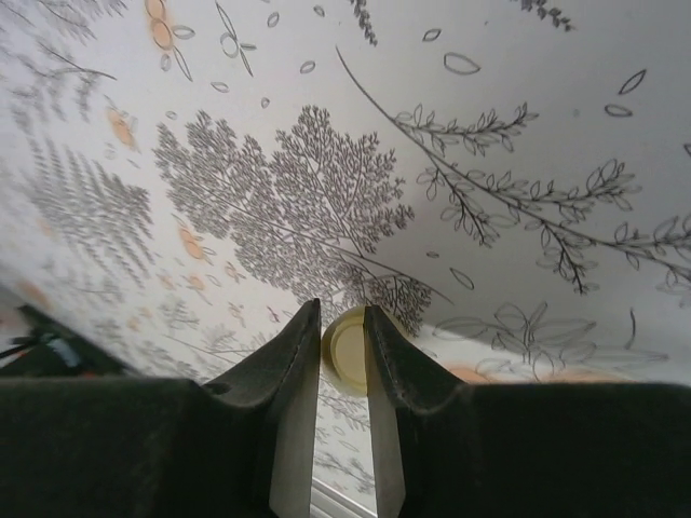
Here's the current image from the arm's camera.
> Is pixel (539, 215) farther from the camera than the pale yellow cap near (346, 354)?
Nope
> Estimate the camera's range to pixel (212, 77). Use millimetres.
140
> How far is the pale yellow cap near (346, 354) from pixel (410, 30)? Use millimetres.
95
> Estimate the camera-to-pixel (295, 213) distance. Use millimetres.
152
